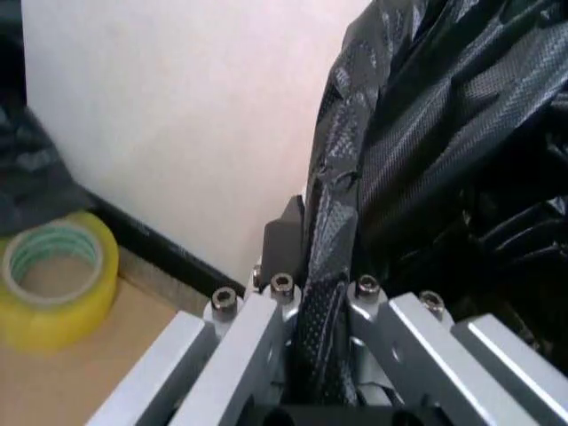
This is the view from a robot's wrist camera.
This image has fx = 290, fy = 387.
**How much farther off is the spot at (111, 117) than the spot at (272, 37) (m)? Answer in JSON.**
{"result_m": 0.071}

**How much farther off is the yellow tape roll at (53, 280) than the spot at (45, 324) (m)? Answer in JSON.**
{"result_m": 0.045}

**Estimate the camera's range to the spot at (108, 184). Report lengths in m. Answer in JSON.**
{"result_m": 0.422}

